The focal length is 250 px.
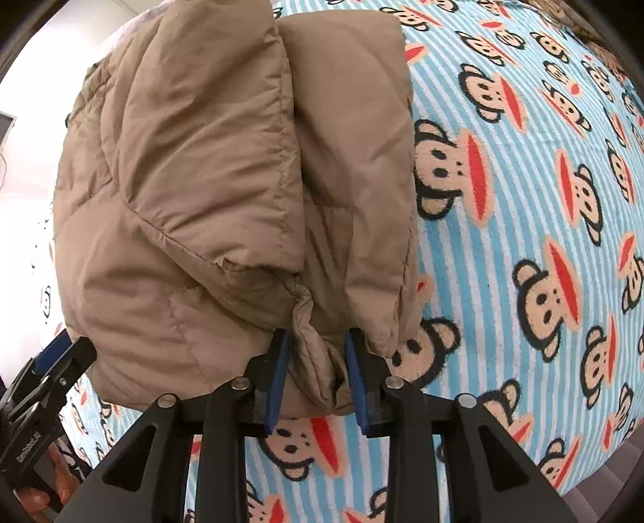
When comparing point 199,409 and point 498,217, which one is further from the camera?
point 498,217

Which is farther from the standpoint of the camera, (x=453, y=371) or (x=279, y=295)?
(x=453, y=371)

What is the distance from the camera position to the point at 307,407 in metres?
0.115

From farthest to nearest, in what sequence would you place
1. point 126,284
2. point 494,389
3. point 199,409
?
point 494,389
point 126,284
point 199,409

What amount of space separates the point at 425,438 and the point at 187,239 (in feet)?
0.321

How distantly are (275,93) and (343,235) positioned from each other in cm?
6.5

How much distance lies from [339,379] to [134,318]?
101 mm

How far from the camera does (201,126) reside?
0.080 meters

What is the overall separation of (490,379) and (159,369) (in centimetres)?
19.5

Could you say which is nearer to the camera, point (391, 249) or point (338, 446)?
point (391, 249)

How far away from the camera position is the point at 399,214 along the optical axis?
0.090 metres

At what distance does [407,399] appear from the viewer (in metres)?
0.064

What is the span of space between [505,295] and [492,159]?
100mm

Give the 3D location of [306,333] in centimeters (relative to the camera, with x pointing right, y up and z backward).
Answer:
(-0.4, -2.5, -10.3)

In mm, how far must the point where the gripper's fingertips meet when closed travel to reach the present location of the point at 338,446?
85

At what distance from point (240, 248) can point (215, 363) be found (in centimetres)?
5.6

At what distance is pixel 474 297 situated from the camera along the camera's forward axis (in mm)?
133

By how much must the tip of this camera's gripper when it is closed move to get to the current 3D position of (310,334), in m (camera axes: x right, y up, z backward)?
(-0.003, 0.012, 0.026)

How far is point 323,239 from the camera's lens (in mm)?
103

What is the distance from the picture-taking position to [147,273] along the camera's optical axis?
0.092m

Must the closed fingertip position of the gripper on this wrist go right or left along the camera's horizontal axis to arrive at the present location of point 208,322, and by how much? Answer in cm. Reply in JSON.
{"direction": "left", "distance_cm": 4.9}

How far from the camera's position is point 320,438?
14.7 centimetres

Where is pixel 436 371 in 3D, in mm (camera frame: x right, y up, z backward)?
(76, -61, -136)

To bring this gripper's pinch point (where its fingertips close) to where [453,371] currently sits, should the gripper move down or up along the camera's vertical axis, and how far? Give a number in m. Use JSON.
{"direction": "down", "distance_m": 0.025}

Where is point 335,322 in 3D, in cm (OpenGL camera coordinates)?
(0.9, -2.1, -11.1)

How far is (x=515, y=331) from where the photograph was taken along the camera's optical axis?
122 mm

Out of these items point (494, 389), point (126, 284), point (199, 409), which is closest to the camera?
point (199, 409)
